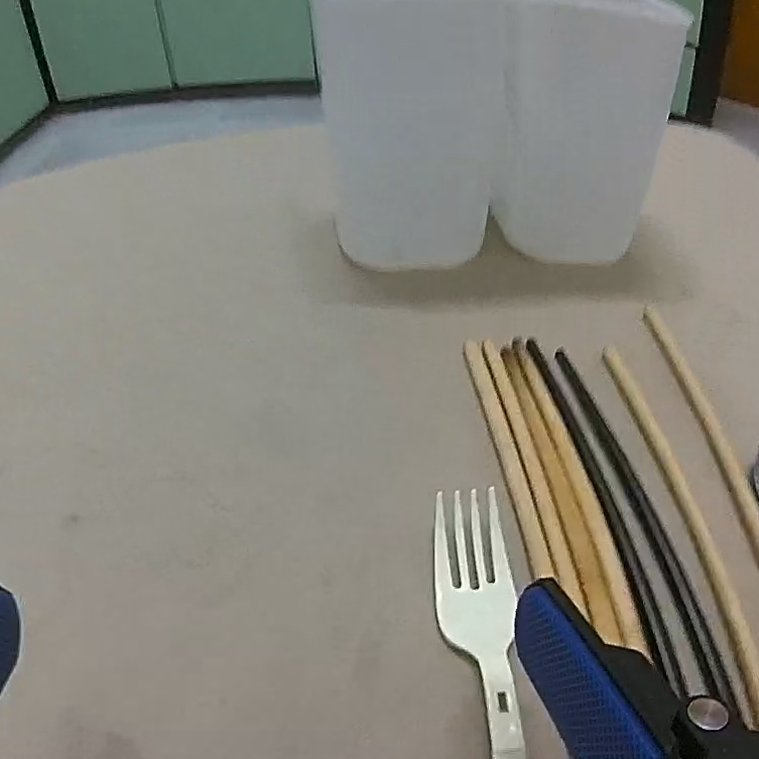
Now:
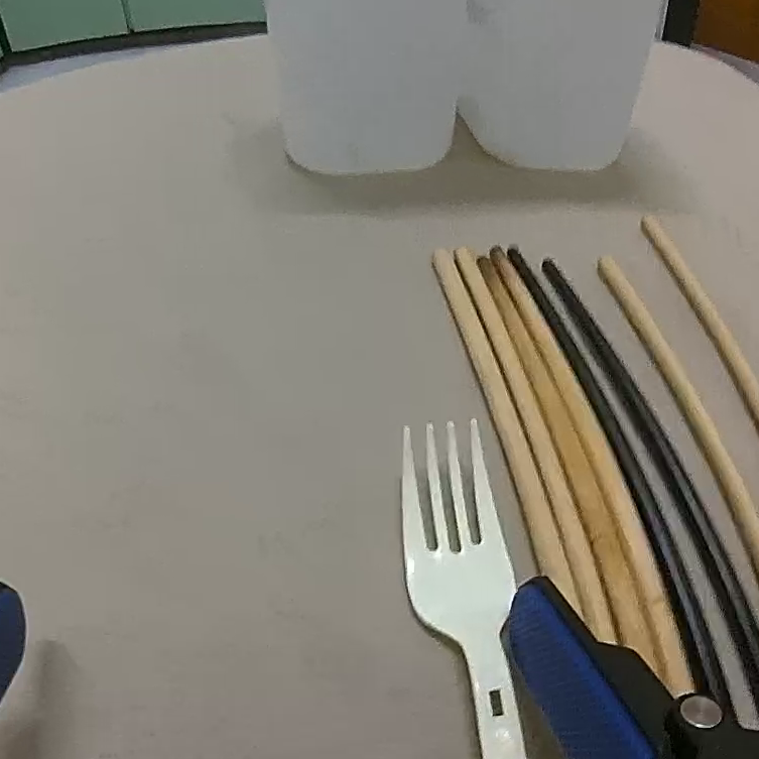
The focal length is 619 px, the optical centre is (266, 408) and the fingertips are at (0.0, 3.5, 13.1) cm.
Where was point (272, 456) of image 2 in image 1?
[331, 511]
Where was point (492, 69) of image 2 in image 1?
[519, 174]
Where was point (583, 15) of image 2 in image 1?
[596, 128]
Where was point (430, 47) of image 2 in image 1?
[466, 161]
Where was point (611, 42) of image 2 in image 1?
[622, 148]
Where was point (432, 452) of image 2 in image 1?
[458, 509]
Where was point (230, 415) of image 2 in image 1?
[295, 478]
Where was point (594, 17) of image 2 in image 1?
[605, 129]
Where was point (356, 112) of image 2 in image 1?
[401, 216]
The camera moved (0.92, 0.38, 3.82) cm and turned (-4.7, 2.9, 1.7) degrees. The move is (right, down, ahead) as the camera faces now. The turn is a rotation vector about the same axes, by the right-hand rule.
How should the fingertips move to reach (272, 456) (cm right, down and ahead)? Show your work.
In image 1: (331, 511)
Lens distortion: small
With the camera's turn undone = (331, 511) rotated by (4.7, -2.9, -1.7) degrees = (301, 458)
Disparity in x = 301 - 272 = 29 px
Pixels from centre = 301 - 266 = 35 px
Depth = (focal length * move right - pixels from centre * move ahead) / disparity = (619 * 0.92 - 35 * 3.82) / 29 = (569.48 - 133.7) / 29 = 435.78 / 29 = 15.0 cm
Right of the camera = (x - centre x) * depth / focal length = (272 - 266) * 15.0 / 619 = 0.1 cm
Down from the camera = (y - centre y) * depth / focal length = (456 - 408) * 15.0 / 619 = 1.2 cm
Offset = (right, down, depth) - fingertips = (0.1, 1.2, 15.0) - (0.0, 3.5, 13.1) = (0.1, -2.3, 1.9) cm
Between the fingers? no
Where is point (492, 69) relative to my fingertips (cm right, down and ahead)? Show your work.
In image 1: (519, 174)
Lens distortion: too large to triangulate
Depth: about 18.8 cm
Right of the camera: about 8.1 cm
Down from the camera: about -12.2 cm
Offset = (right, down, depth) - fingertips = (8.1, -12.2, 18.8) - (0.0, 3.5, 13.1) = (8.1, -15.7, 5.7) cm
Between the fingers? no
